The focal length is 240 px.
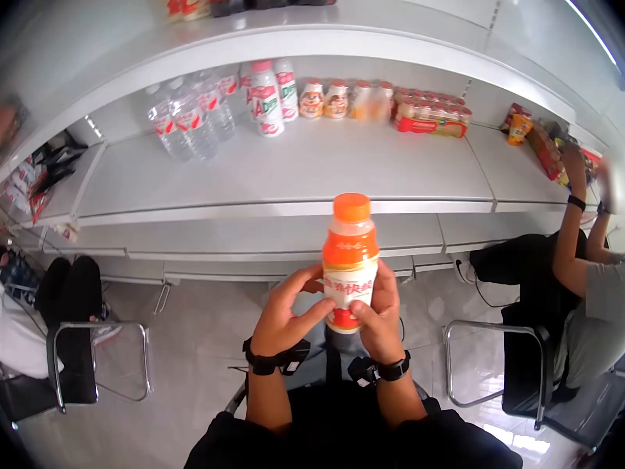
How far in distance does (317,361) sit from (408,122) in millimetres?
611

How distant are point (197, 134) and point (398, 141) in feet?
1.63

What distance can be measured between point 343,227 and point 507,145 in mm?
803

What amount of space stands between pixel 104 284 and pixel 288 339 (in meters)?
1.16

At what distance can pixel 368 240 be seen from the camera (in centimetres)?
26.5

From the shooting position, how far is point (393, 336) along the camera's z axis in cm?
30.7

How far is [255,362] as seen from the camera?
0.29 meters

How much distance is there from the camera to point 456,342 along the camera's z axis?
1168mm

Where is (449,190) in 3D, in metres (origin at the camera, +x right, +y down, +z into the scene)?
(0.380, -0.119, 0.578)

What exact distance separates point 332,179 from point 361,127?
6.31 inches

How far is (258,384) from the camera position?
32.3 cm

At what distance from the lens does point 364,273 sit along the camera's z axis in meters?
0.27

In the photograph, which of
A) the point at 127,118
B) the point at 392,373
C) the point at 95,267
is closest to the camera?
the point at 392,373

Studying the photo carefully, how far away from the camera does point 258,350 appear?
298 mm

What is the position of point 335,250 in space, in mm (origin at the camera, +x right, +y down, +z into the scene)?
(25, 18, 267)

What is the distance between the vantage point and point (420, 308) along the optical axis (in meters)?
1.10

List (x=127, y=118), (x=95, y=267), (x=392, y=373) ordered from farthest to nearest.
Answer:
(x=95, y=267) → (x=127, y=118) → (x=392, y=373)

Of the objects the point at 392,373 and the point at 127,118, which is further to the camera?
the point at 127,118

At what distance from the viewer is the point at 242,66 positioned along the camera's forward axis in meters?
0.44

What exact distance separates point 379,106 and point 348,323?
511 millimetres

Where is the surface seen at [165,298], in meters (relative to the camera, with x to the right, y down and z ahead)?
(-0.839, 0.375, 1.154)

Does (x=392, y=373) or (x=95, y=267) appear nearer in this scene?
(x=392, y=373)
